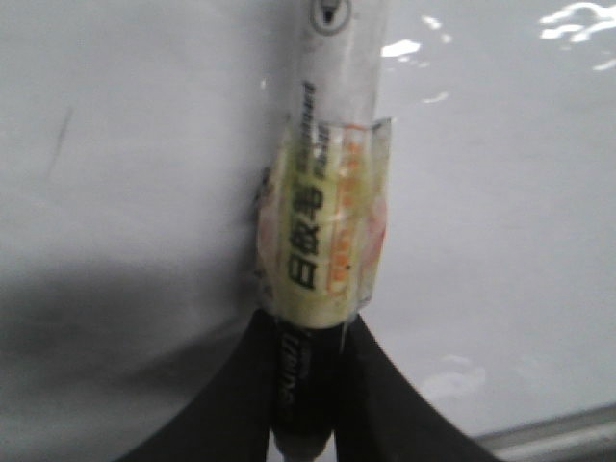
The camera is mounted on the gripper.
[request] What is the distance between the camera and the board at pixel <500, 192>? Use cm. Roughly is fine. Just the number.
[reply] 13
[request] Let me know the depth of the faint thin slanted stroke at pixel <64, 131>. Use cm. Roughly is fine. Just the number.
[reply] 11
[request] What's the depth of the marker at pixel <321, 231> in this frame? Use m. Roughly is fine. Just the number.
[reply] 0.09
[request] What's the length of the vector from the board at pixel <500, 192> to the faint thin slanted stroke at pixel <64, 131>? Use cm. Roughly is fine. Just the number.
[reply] 11
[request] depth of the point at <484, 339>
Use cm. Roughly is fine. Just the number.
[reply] 15
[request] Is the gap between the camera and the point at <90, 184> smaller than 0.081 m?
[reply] No.
